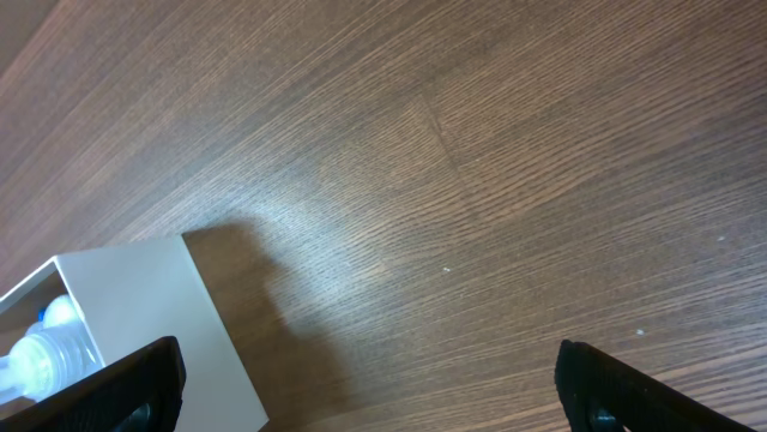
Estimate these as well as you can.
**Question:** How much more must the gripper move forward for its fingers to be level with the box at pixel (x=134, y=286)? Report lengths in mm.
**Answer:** roughly 171 millimetres

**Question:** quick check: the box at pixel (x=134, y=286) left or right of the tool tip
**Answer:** left

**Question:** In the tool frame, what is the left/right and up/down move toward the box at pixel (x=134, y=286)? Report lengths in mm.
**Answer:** left 187 millimetres, down 100 millimetres

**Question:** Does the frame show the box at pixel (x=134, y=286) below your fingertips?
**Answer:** no

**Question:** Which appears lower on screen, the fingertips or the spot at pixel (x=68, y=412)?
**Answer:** the spot at pixel (x=68, y=412)

